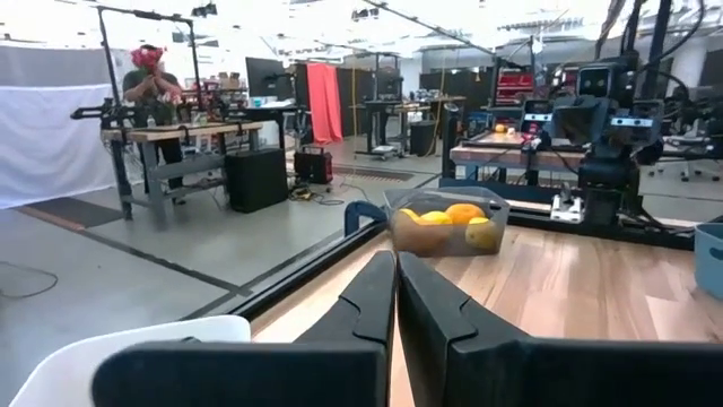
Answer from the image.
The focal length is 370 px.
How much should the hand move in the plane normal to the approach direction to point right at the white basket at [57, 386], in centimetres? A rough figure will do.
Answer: Left 21 cm, down 14 cm.
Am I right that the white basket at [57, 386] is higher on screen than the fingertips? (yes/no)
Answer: No.
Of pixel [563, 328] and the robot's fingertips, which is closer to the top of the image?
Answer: The robot's fingertips.
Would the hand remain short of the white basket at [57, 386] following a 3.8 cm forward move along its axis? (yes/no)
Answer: Yes.
